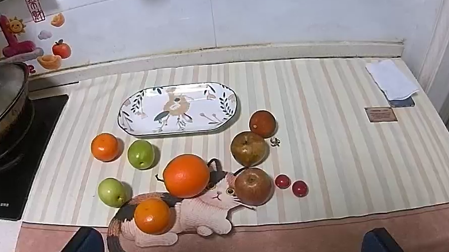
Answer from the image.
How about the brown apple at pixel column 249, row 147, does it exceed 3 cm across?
Yes.
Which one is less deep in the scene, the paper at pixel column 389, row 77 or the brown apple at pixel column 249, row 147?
The brown apple.
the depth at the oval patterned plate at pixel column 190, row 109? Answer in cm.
Approximately 70.8 cm.
